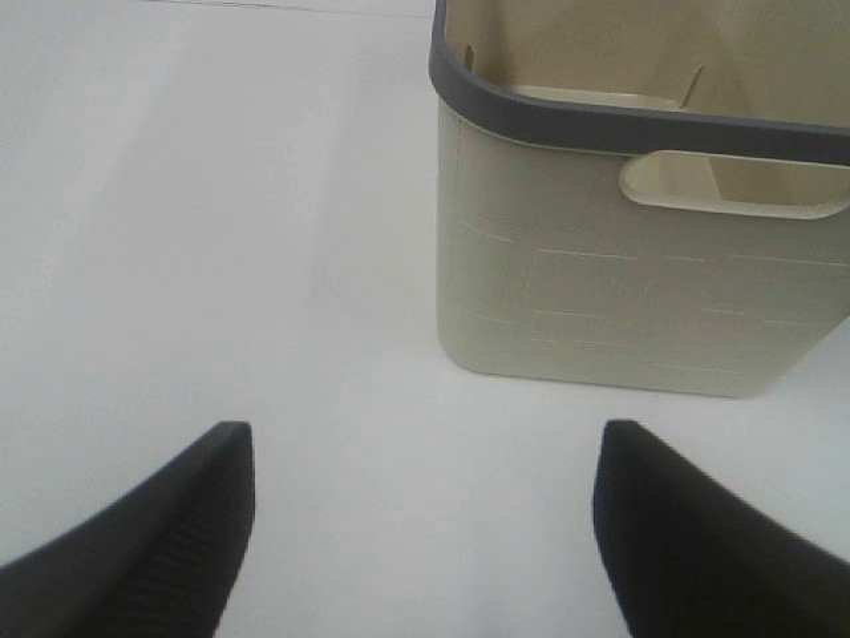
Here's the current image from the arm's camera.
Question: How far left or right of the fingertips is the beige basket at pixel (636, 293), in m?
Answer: right: 0.108 m

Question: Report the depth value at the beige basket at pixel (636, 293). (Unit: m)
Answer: roughly 0.326 m

